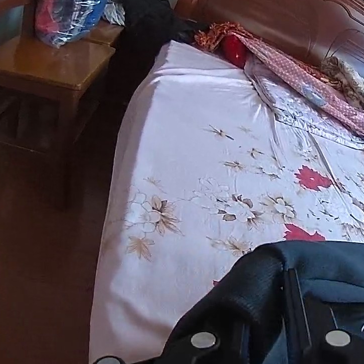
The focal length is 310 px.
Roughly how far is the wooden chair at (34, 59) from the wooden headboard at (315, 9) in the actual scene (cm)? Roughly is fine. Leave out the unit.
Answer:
152
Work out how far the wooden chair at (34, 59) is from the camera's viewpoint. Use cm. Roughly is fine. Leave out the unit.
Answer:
77
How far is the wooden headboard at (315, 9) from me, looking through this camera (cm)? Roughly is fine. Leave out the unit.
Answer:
149
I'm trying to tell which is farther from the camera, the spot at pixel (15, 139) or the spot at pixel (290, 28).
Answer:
spot at pixel (290, 28)
